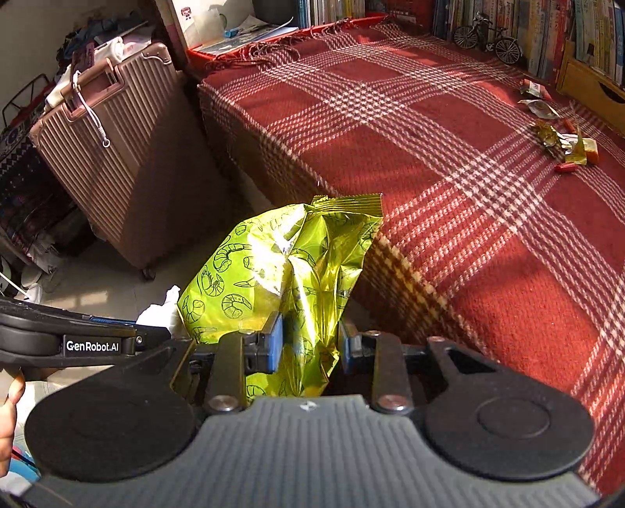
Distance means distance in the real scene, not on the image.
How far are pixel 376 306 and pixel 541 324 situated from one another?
17.1 centimetres

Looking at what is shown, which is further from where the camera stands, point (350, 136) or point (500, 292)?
point (350, 136)

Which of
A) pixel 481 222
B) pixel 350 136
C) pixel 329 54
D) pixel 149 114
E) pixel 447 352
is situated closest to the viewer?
pixel 447 352

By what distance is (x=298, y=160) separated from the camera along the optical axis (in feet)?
0.975

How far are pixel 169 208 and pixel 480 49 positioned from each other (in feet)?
3.496

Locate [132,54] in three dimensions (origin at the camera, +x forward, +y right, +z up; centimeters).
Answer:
(55.9, -48.8, 53.6)

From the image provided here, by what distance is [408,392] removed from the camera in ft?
0.199

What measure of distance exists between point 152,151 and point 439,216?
0.839 metres

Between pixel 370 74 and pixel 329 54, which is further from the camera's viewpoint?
pixel 329 54

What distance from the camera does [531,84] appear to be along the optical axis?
31.2cm

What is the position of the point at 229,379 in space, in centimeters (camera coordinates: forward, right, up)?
(6.6, -2.0, -3.2)

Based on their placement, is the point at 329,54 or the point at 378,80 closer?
the point at 378,80

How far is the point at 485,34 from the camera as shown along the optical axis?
1.496 feet

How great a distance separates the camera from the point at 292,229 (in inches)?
6.04

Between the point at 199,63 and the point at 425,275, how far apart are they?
684mm

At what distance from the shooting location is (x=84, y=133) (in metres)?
0.587

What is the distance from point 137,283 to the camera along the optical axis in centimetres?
108.0

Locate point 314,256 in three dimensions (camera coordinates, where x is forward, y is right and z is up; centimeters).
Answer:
(14.3, 0.3, -0.3)

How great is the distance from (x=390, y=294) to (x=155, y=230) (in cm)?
95.9

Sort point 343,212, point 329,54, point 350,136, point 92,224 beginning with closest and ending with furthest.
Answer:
point 343,212
point 350,136
point 329,54
point 92,224

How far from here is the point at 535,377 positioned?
135mm

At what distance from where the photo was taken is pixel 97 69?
505 mm

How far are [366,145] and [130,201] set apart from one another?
83.8cm
